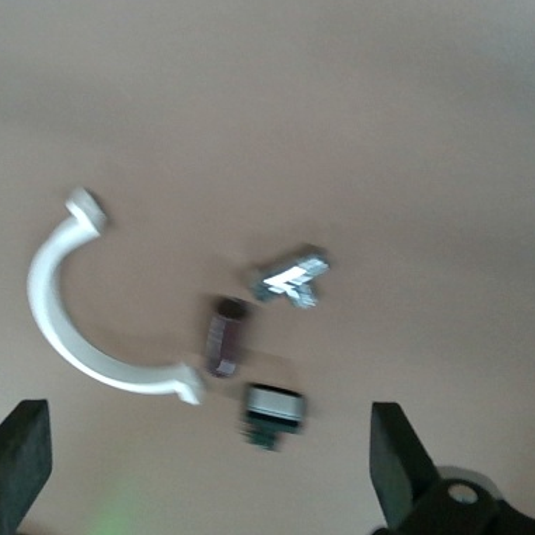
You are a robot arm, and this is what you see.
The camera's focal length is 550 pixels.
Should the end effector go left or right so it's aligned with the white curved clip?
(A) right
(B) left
B
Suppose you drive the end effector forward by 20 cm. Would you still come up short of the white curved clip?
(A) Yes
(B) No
A
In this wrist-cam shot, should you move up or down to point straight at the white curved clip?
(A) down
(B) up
B
